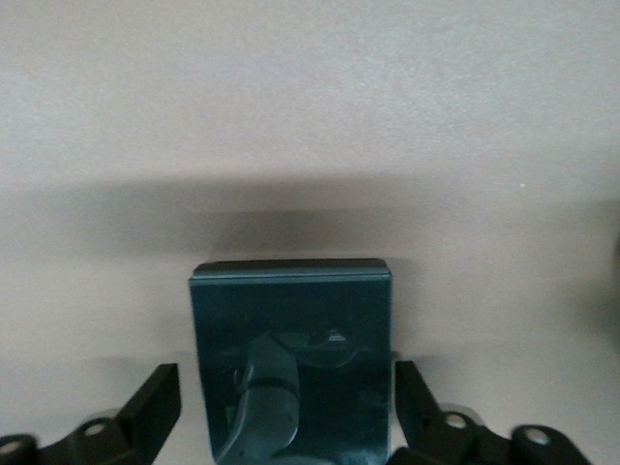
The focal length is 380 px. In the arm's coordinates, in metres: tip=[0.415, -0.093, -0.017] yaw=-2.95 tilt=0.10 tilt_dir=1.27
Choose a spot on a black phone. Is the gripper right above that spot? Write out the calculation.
Black phone: at (294, 355)
Where the gripper would land: (287, 370)
Gap right in the image ≈ 0.006 m
Gap up in the image ≈ 0.024 m
Image right, in the arm's axes = (cos(yaw), sin(yaw)) = (cos(-2.95), sin(-2.95)) = (-0.982, -0.190)
Image up, in the arm's axes = (-sin(yaw), cos(yaw)) = (0.190, -0.982)
Move = gap right × image right + gap up × image up = 0.006 × (-0.982, -0.190) + 0.024 × (0.190, -0.982) = (-0.001, -0.025) m
Goal = tip + move = (0.415, -0.093) + (-0.001, -0.025) = (0.414, -0.118) m
Distance to move = √((-0.001)² + (-0.025)²) = 0.025 m
Lined up (within 0.02 m)? 0.025 ≥ 0.02, so no
